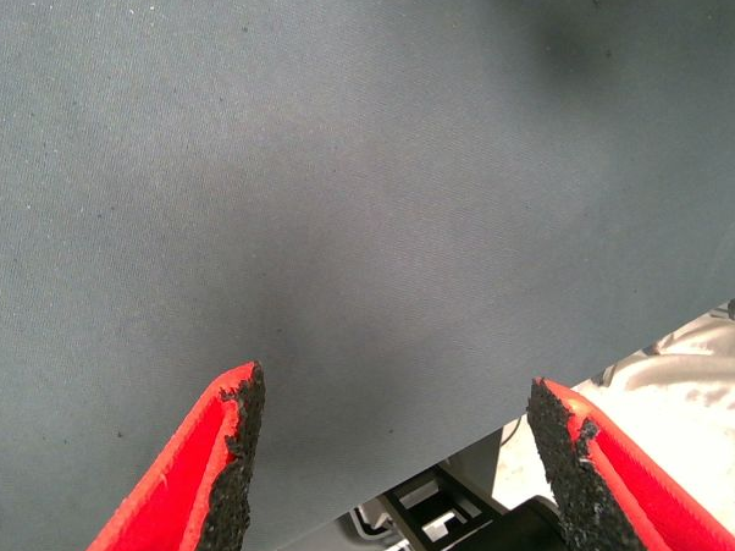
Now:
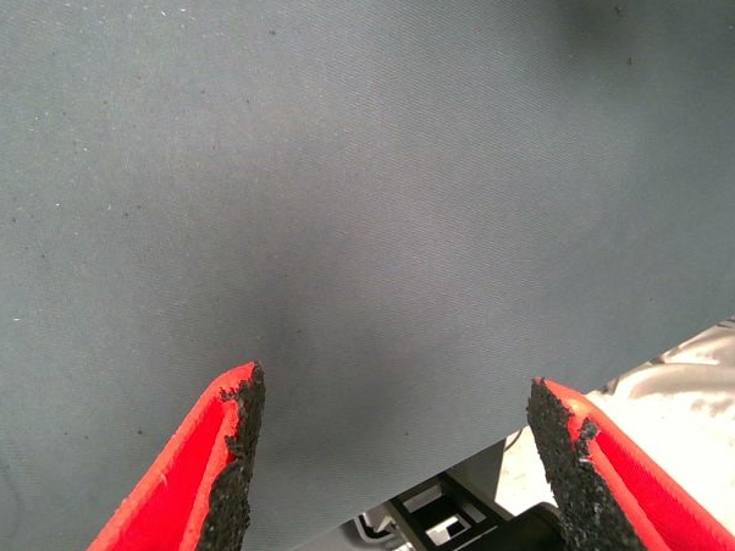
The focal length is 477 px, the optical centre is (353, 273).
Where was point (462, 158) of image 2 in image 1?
[440, 153]
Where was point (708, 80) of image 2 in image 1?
[688, 70]
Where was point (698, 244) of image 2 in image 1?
[682, 235]
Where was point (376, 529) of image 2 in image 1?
[374, 526]
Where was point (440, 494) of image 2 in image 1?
[436, 489]
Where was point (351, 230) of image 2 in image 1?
[329, 227]
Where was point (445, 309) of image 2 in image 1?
[427, 305]
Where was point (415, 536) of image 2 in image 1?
[412, 533]
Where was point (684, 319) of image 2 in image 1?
[669, 310]
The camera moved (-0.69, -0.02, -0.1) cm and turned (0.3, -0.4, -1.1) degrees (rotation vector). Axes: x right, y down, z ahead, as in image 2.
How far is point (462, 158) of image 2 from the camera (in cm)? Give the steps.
Match in image 1: (440, 153)
Lens distortion: small
With the camera's turn undone = (440, 153) rotated by (-0.3, 0.4, 1.1) degrees = (446, 157)
Parallax in x = 446 − 462 = -16 px
Pixels from centre = 446 − 353 = 93 px
Depth = (focal length × move right − pixels from centre × move ahead) ÷ parallax = (477 × (-0.69) − 93 × (-0.1)) ÷ (-16) = (-329.13 − (-9.3)) ÷ (-16) = -319.83 ÷ (-16) = 20.0 cm
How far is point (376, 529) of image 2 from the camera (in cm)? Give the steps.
Match in image 1: (374, 526)
Lens distortion: small
With the camera's turn undone = (374, 526) rotated by (-0.3, 0.4, 1.1) degrees = (373, 530)
Parallax in x = 373 − 376 = -3 px, too small to triangulate
Depth by eye ≈ 78.0 cm
